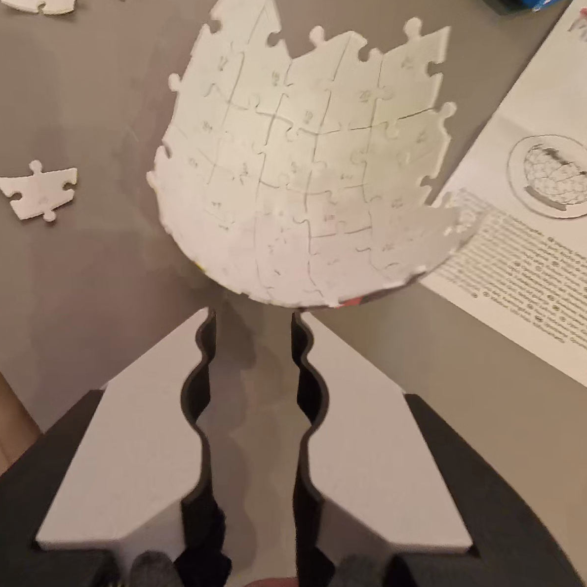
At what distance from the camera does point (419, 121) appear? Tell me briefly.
Maybe 183 mm.
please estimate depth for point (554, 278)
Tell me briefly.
I'd estimate 213 mm.
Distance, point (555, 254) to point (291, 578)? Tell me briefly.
~200 mm
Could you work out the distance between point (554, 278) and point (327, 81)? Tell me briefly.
I get 143 mm.
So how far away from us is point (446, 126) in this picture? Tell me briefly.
Estimated at 237 mm.
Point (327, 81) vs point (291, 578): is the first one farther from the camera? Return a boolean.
true
